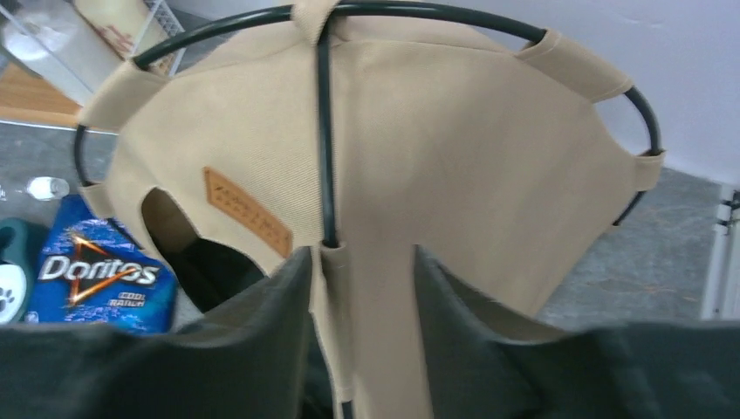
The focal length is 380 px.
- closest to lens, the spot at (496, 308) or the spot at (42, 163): The spot at (496, 308).
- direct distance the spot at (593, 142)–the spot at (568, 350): 24.7 centimetres.
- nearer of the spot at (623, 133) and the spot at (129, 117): The spot at (129, 117).
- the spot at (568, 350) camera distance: 4.3 centimetres.
